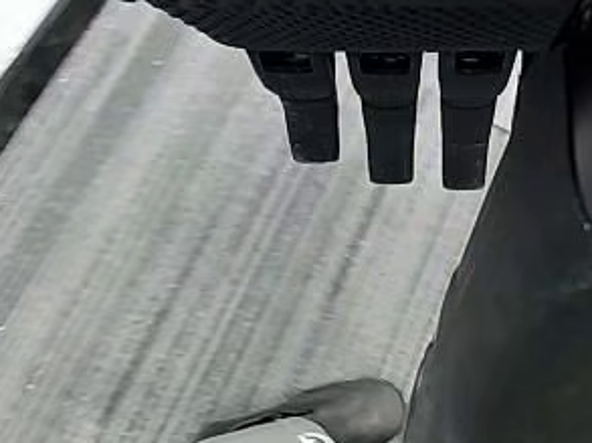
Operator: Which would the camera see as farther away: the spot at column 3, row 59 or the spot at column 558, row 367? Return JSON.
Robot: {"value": "spot at column 3, row 59"}
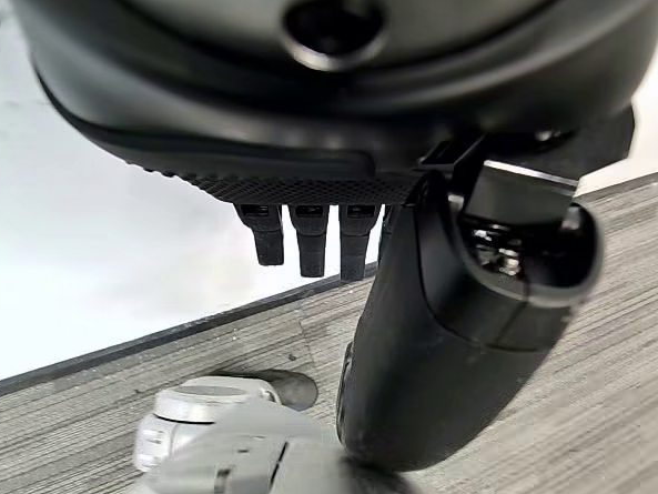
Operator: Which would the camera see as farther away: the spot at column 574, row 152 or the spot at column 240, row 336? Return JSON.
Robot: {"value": "spot at column 240, row 336"}
